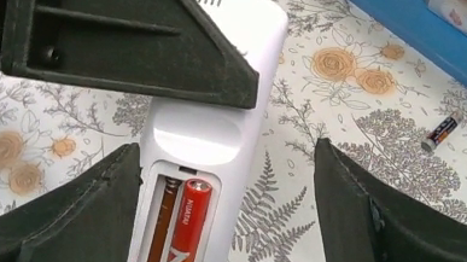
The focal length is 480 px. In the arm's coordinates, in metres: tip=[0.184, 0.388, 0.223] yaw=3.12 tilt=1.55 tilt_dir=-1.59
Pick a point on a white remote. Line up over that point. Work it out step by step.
White remote: pixel (197, 146)
Where the gripper would land: (239, 211)
Gap right in the picture ≈ -0.013 m
Gap up in the picture ≈ 0.018 m
Picture right, in the arm's axes = (cos(yaw), sin(yaw)) = (cos(3.12), sin(3.12)) = (-1.000, 0.022)
Picture up, in the arm's axes = (-sin(yaw), cos(yaw)) = (-0.022, -1.000)
Move = gap right × picture right + gap up × picture up = -0.013 × (-1.000, 0.022) + 0.018 × (-0.022, -1.000) = (0.013, -0.018) m
Target = tip + move = (0.184, 0.388) + (0.013, -0.018) = (0.197, 0.370) m
Length of the move = √(0.013² + (-0.018)²) = 0.022 m
Already lined up (within 0.02 m)? 0.022 ≥ 0.02, so no
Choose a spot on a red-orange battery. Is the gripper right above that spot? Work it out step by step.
Red-orange battery: pixel (197, 194)
Where the gripper would land: (239, 211)
Gap right in the picture ≈ -0.014 m
Gap up in the picture ≈ 0.002 m
Picture right, in the arm's axes = (cos(yaw), sin(yaw)) = (cos(3.12), sin(3.12)) = (-1.000, 0.022)
Picture up, in the arm's axes = (-sin(yaw), cos(yaw)) = (-0.022, -1.000)
Move = gap right × picture right + gap up × picture up = -0.014 × (-1.000, 0.022) + 0.002 × (-0.022, -1.000) = (0.014, -0.002) m
Target = tip + move = (0.184, 0.388) + (0.014, -0.002) = (0.198, 0.386) m
Length of the move = √(0.014² + (-0.002)²) = 0.014 m
Lined up (within 0.02 m)? 0.014 < 0.02, so yes
